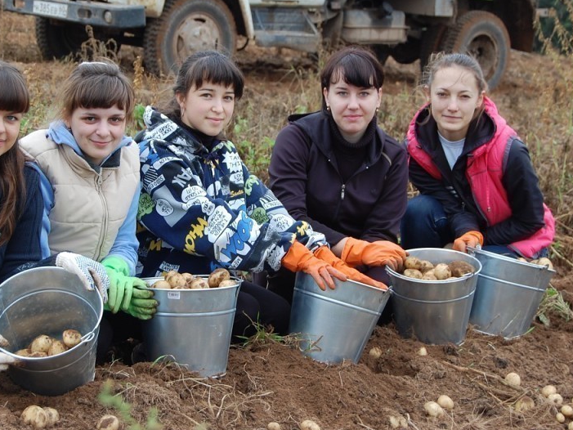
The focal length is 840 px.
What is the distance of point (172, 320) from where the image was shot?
287 cm

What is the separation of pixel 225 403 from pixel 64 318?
604 millimetres

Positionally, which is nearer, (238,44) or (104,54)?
(104,54)

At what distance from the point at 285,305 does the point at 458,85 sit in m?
1.30

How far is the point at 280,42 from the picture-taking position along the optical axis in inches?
365

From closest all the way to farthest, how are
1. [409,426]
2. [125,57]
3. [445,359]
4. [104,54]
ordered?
[409,426] → [445,359] → [104,54] → [125,57]

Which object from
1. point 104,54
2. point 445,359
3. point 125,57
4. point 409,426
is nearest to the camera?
point 409,426

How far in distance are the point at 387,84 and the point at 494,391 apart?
26.2 ft

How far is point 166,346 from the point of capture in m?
2.91

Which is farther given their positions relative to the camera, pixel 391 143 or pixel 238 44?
pixel 238 44

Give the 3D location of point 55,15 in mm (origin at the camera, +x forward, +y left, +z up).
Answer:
(8012, 2238, 1926)

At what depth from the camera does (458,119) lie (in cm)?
388

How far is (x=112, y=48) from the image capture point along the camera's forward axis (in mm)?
8623

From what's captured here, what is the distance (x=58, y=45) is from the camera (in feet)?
29.1

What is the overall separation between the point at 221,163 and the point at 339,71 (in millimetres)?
655

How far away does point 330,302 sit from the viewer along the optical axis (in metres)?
3.19

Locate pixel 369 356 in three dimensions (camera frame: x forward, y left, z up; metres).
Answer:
(3.42, -0.33, -0.57)

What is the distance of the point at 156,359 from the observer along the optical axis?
2938 millimetres

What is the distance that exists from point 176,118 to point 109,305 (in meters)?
0.86

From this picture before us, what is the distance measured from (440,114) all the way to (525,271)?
805 millimetres

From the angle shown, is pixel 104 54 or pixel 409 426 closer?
pixel 409 426

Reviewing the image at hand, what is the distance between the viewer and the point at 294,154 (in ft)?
12.1

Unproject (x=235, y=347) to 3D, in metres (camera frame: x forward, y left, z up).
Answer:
(3.36, 0.20, -0.53)
